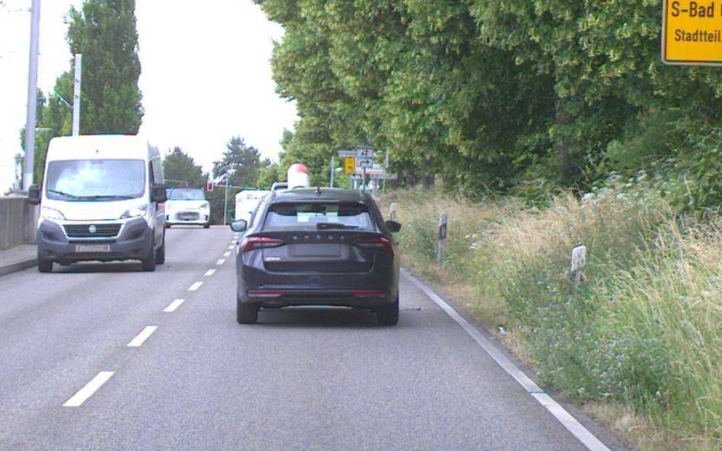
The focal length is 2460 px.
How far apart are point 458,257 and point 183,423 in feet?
87.3

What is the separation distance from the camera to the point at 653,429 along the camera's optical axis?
15600 millimetres

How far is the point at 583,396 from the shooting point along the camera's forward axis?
58.4 ft

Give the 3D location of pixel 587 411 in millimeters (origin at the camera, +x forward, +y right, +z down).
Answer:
(17156, 1580, 1289)

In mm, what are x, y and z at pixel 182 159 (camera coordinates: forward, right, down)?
(48949, -3553, -1303)

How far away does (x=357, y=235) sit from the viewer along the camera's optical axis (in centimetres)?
2516

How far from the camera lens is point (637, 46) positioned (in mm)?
22393

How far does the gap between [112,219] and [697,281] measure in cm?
2595

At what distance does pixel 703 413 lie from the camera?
15898 mm

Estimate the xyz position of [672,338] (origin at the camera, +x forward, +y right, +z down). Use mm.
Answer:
(17667, 2239, 804)

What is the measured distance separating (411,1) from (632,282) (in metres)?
16.9

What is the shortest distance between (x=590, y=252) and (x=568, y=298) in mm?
4296

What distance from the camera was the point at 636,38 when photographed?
22.4 metres

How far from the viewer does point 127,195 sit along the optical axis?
144ft

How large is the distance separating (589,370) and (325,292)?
23.5 feet

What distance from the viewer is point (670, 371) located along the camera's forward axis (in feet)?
56.0

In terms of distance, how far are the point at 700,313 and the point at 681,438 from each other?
2.94 m

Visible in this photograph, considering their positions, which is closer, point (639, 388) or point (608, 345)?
point (639, 388)

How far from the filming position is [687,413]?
16553 mm
